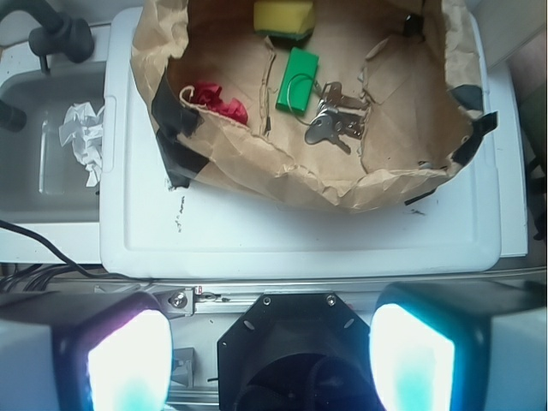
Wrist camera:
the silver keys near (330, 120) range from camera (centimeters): 28.5
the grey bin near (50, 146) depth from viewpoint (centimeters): 33.5
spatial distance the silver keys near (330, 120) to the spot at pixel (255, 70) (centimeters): 9.3
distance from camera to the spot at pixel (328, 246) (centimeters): 28.0
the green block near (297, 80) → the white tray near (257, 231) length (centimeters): 15.5
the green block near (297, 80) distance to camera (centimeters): 27.6
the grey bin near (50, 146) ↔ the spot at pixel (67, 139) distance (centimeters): 3.3
